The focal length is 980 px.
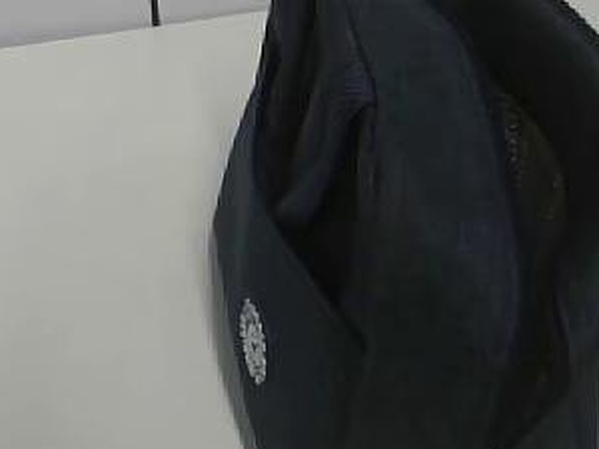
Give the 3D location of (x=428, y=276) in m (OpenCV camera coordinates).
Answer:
(0.038, 0.016, 0.305)

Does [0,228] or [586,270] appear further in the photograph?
[0,228]

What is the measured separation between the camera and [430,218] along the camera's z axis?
11.96 inches

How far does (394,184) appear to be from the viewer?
0.306m

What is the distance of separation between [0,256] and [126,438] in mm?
143

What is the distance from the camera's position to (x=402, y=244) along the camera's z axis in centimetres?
30.3

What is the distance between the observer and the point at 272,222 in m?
0.377

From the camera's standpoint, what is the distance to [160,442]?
44.1cm

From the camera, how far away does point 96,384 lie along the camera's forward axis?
1.519 ft

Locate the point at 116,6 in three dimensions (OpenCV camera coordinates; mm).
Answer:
(-136, -163, 721)

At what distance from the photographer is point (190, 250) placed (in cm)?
53.1

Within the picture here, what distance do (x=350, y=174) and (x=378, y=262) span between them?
4.4cm

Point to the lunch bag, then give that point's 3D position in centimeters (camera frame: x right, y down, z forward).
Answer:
(426, 242), at (3.8, 0.5, 30.3)

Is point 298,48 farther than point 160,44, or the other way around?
point 160,44

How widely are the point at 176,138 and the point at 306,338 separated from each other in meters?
0.276

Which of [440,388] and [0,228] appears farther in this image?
[0,228]

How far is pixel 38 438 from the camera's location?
441mm

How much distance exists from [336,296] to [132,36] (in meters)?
0.411
